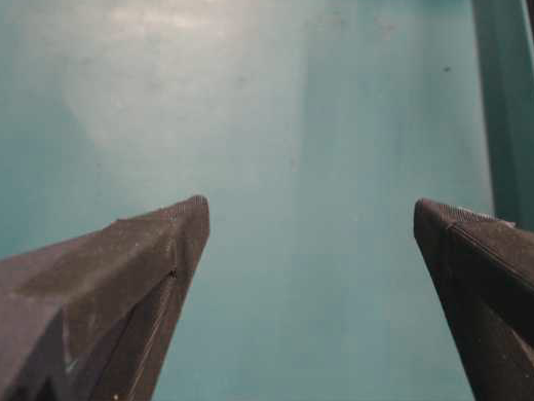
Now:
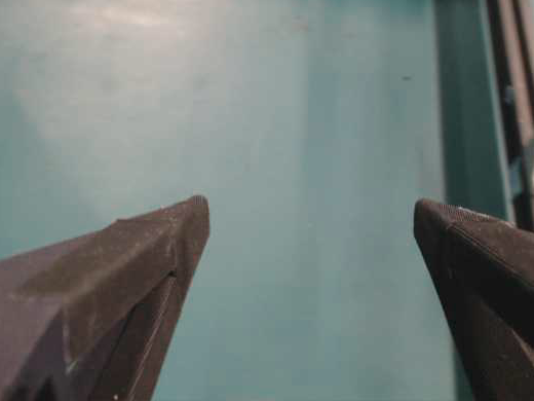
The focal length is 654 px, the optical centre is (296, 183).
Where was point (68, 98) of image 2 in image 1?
[113, 101]
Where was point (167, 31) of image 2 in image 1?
[207, 31]
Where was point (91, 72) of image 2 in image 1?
[135, 75]
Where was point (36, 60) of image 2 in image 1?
[81, 65]
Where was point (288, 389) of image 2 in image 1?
[341, 381]
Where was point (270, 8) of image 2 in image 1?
[307, 4]
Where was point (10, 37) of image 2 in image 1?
[55, 44]
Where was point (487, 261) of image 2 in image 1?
on the gripper
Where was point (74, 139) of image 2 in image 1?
[121, 141]
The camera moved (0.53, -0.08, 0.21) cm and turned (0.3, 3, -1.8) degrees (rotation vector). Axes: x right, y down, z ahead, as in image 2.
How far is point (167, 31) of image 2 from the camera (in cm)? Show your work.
Same point in image 1: (207, 31)
Lens distortion: small
Without the rotation = (207, 31) rotated by (-0.3, -3, 1.8) degrees = (177, 30)
Shift in x = 177 - 167 = 10 px
Pixels from centre = 177 - 296 = -119 px
Depth = (focal length · move right - pixels from centre · move ahead) / shift = (654 · 0.53 - (-119) · 0.21) / 10 = (346.62 - (-24.99)) / 10 = 371.61 / 10 = 37.2 cm
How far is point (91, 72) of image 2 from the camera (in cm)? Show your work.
Same point in image 1: (135, 75)
Lens distortion: small
Without the rotation = (135, 75) rotated by (-0.3, -3, 1.8) degrees = (102, 71)
Shift in x = 102 - 91 = 11 px
Pixels from centre = 102 - 296 = -194 px
Depth = (focal length · move right - pixels from centre · move ahead) / shift = (654 · 0.53 - (-194) · 0.21) / 11 = (346.62 - (-40.74)) / 11 = 387.36 / 11 = 35.2 cm
